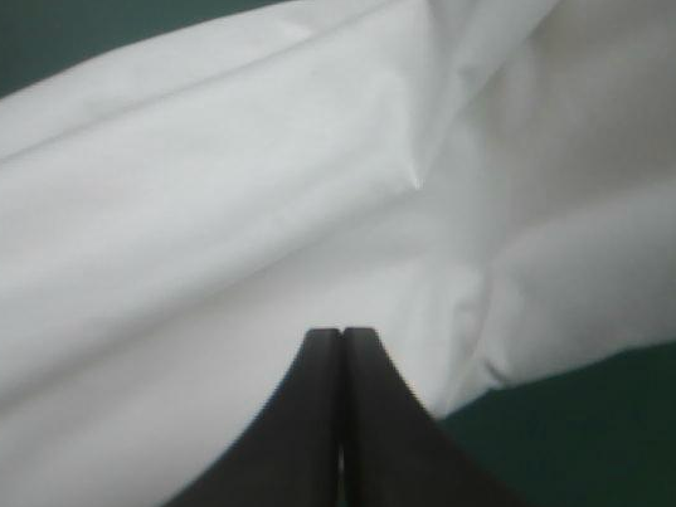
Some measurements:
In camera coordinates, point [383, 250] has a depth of 220 millimetres.
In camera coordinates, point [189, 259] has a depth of 192 millimetres.
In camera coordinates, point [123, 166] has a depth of 188 millimetres.
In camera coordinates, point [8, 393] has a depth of 186 millimetres.
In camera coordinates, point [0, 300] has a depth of 181 millimetres.
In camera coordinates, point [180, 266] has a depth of 192 millimetres.
